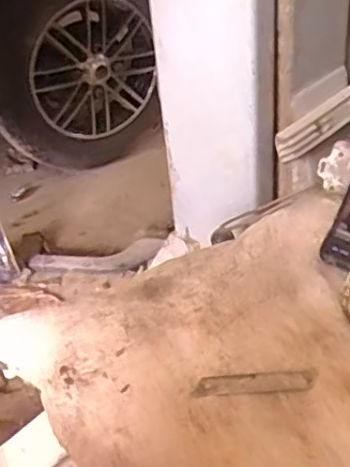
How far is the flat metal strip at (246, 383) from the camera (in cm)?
49.4
